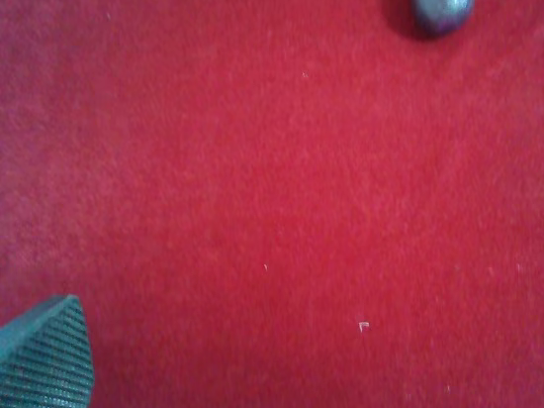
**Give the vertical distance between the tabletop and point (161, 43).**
It's 0 mm up.

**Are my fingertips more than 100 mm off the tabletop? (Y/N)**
Y

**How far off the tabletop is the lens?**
The camera is at 348 mm.

